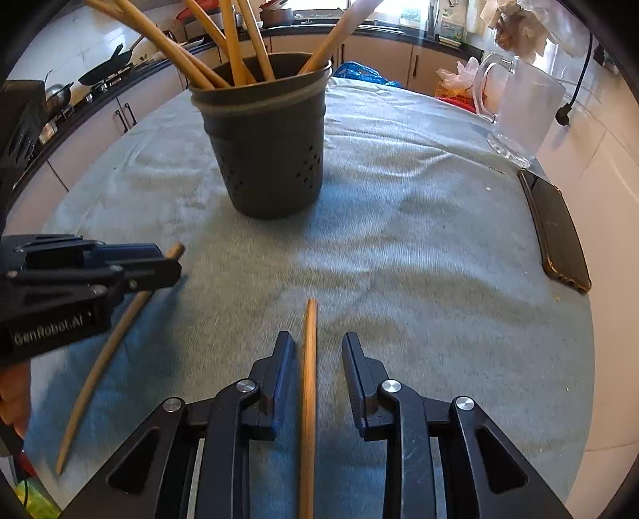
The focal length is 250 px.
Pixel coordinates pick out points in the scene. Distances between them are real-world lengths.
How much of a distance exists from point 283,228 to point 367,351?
98mm

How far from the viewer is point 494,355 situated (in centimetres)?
11.8

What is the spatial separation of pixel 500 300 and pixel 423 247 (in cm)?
7.0

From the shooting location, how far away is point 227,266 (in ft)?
0.50

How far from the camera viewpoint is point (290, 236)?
163 millimetres

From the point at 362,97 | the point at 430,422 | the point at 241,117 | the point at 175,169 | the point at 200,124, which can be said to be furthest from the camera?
the point at 362,97

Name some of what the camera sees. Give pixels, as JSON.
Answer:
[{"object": "clear glass jug", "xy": [519, 116]}, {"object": "dark phone", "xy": [555, 236]}]

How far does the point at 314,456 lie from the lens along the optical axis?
0.319 ft

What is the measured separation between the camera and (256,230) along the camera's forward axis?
0.17 meters

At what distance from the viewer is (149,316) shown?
0.444ft

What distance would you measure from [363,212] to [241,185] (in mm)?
88

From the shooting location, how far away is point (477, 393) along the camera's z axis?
0.11 metres

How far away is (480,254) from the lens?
154mm

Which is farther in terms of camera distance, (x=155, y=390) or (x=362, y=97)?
(x=362, y=97)

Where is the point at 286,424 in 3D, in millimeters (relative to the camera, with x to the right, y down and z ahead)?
(-14, 75, 108)

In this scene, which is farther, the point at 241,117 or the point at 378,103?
the point at 378,103

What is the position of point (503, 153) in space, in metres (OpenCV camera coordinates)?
(0.259, -0.167, 0.230)

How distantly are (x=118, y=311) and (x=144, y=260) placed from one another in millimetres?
63
